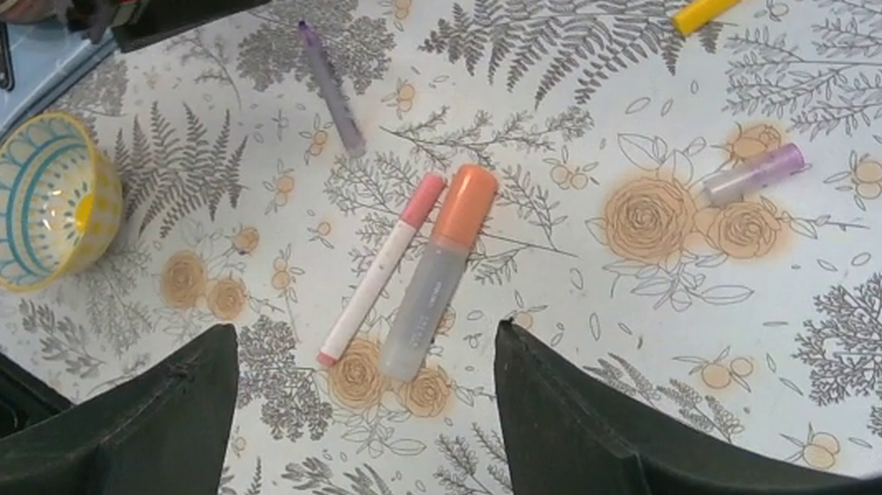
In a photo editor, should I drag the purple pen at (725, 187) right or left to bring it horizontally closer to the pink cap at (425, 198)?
left
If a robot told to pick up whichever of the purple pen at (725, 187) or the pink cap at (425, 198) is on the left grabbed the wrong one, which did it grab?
the purple pen
